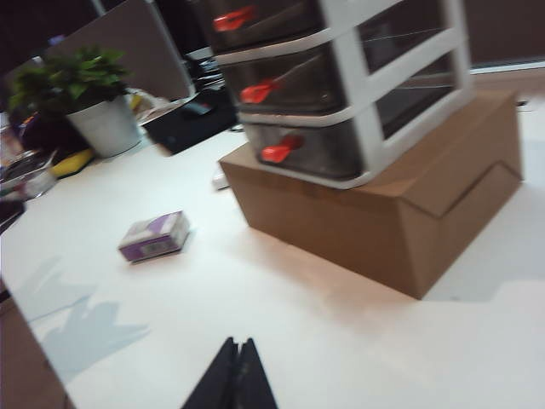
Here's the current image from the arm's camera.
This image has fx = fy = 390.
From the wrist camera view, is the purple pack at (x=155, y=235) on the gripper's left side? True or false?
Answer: true
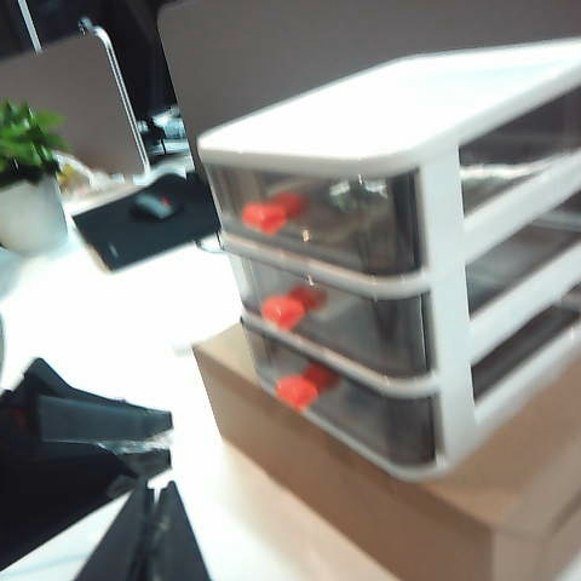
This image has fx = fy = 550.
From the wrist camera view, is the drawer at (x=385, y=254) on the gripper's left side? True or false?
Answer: false
